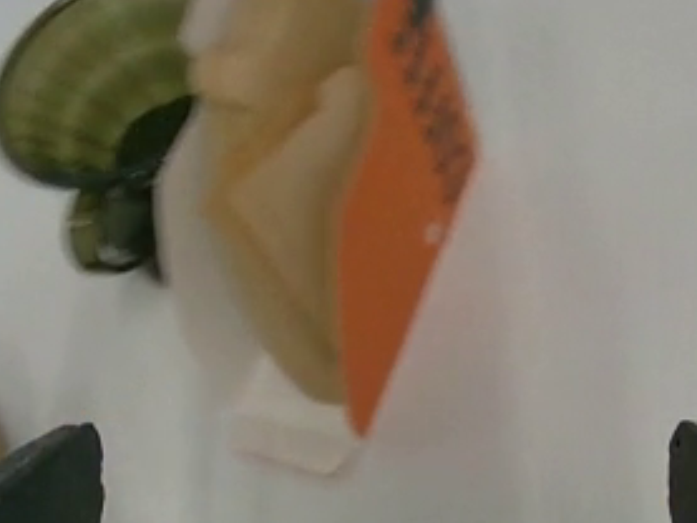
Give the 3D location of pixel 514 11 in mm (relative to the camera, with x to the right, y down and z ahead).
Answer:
(73, -109, 435)

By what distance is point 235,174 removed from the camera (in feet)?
0.983

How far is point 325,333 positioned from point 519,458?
7.9 centimetres

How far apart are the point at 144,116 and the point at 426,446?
183mm

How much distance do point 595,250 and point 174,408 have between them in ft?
0.561

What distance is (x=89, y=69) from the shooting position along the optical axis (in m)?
0.403

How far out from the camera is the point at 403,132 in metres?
0.328

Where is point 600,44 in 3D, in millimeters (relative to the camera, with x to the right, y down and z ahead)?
(105, -90, 412)

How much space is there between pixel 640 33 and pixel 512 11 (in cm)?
5.8

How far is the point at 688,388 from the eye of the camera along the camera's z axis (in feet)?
1.069

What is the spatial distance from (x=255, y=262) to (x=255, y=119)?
45 millimetres

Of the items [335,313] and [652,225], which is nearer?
[335,313]

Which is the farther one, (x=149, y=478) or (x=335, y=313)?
(x=149, y=478)

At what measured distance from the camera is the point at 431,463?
339 mm

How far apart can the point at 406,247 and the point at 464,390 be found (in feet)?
0.182

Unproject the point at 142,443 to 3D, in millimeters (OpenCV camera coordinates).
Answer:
(-79, 70, 378)

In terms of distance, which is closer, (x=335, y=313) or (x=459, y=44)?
(x=335, y=313)

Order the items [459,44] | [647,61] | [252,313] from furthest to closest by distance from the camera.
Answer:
[459,44], [647,61], [252,313]

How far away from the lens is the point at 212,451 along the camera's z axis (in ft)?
1.206

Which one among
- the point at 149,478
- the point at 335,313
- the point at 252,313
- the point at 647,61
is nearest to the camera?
the point at 335,313

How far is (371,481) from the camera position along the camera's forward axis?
342mm

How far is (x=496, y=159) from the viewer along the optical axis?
397 millimetres

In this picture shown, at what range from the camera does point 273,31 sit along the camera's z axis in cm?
31.6
